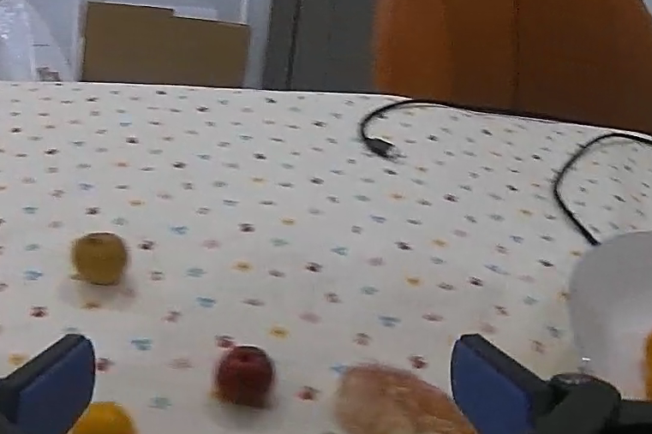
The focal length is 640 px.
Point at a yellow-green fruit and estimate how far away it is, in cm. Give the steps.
Position in the image: (99, 256)
Opposite edges: (72, 259), (128, 259)
Size in pixels = 128 - 72 = 56 px
True size ≈ 2.8 cm
Distance = focal length × true size / size in pixels = 640 × 2.8 / 56 = 32.0 cm
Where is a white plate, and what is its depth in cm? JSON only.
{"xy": [637, 283], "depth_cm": 31.1}
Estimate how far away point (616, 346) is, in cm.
28.5
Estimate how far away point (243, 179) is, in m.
0.405
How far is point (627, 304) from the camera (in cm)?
30.4
